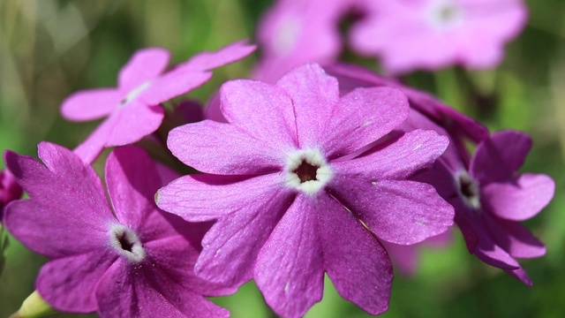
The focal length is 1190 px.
Q1. distance the flower petal at pixel (214, 194) and the purple flower at pixel (142, 96)
Use a full sentence.
A1. The flower petal at pixel (214, 194) and the purple flower at pixel (142, 96) sit about 14 millimeters from each other.

Q2. What's the distance from my viewpoint to the purple flower at pixel (142, 96)? Use a full sentence.
A2. Relative to the camera, the purple flower at pixel (142, 96) sits at a depth of 88 millimeters.

